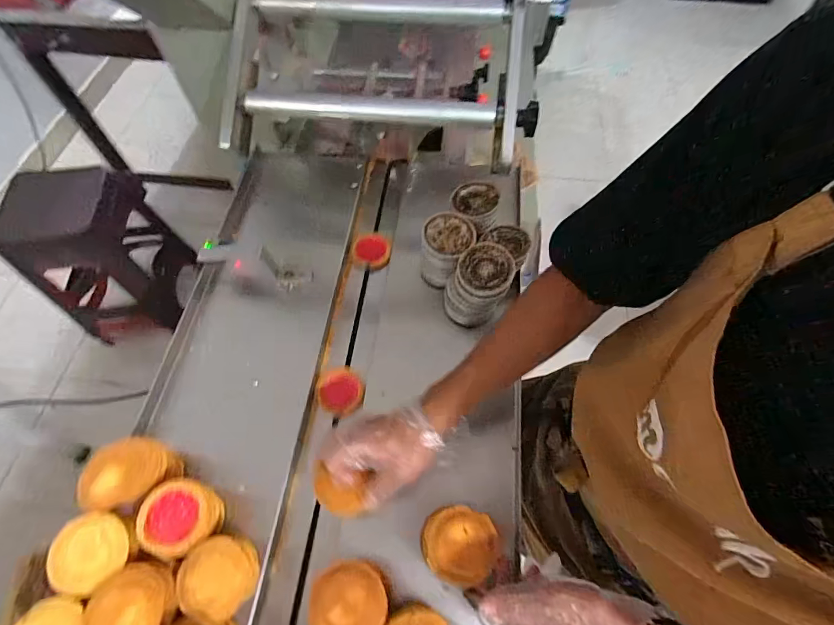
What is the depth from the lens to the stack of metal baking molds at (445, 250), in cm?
62.6
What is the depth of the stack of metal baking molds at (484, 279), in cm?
60.1
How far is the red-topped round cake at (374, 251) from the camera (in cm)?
71.9
